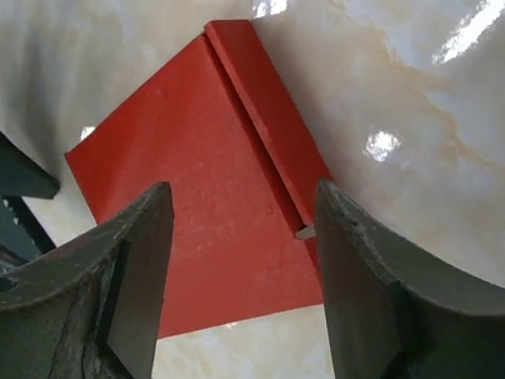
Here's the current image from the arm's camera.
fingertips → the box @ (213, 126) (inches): 1.6
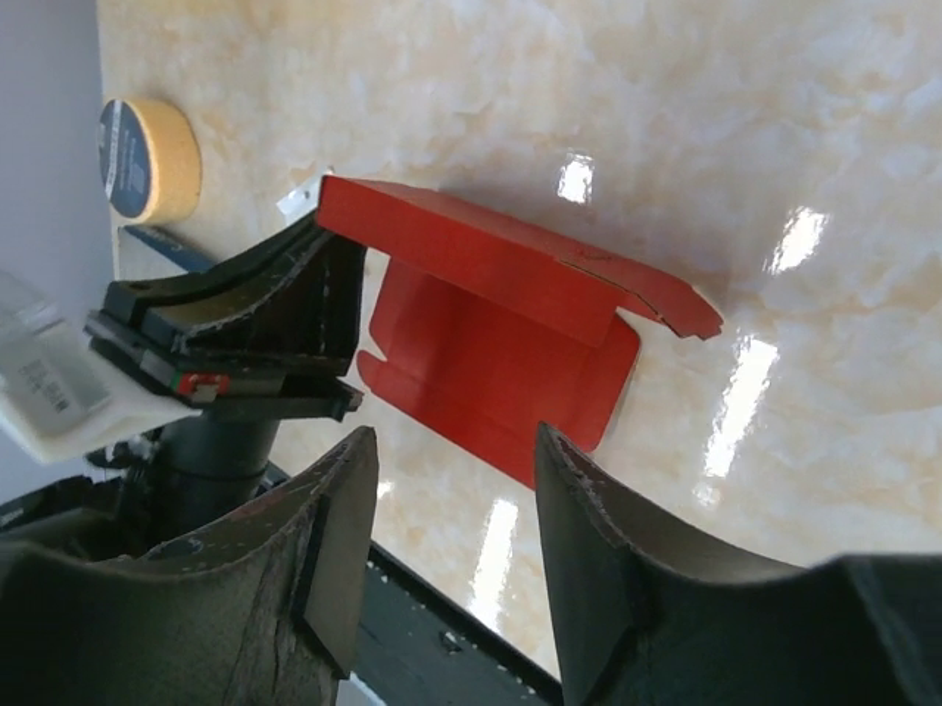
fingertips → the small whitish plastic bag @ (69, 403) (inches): 4.9
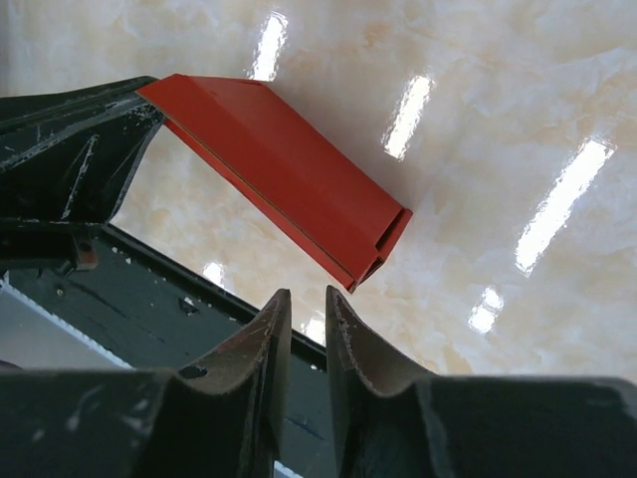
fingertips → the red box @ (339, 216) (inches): 1.6
